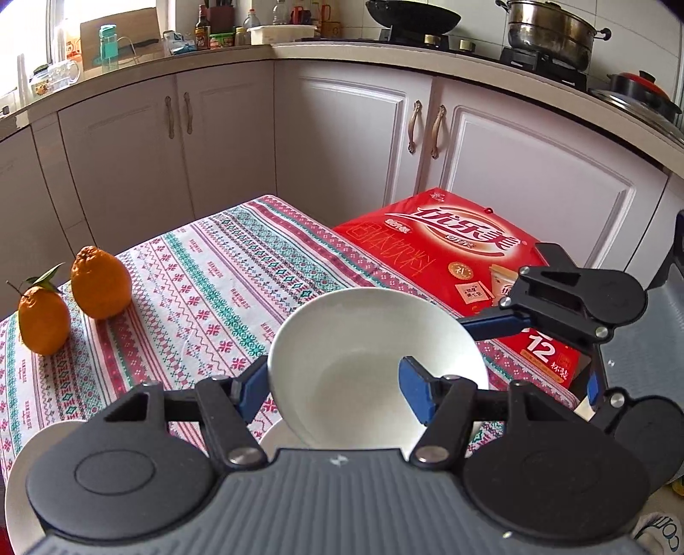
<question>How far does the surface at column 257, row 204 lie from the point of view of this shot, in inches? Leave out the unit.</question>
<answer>21.2</answer>
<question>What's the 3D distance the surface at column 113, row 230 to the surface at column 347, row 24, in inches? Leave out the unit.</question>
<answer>52.0</answer>
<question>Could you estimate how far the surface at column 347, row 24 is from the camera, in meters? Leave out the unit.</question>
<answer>1.103</answer>
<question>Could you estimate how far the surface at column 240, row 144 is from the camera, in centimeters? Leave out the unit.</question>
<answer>103.3</answer>
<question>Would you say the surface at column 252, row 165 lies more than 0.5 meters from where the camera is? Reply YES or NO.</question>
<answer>YES.</answer>
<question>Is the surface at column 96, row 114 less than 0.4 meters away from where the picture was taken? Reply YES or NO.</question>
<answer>NO.</answer>
